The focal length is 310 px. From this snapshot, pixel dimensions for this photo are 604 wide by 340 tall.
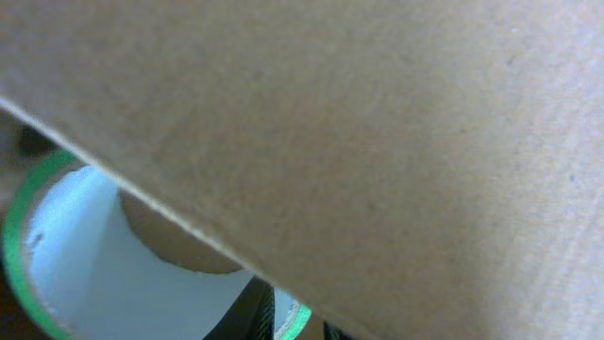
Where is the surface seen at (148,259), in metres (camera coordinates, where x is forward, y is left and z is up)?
(0.132, 0.065, -0.039)

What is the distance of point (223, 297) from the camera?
0.14m

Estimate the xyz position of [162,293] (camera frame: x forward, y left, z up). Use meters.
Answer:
(0.133, 0.060, -0.054)

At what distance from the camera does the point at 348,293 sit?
6.2cm

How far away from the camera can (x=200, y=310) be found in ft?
0.44

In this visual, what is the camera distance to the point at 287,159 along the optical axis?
0.06 metres

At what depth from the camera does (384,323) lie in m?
0.06

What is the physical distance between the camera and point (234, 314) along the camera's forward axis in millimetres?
64

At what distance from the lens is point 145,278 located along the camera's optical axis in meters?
0.13

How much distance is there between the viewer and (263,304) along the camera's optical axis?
0.240 ft

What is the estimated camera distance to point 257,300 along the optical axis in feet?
0.23

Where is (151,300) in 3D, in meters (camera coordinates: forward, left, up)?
(0.133, 0.065, -0.057)
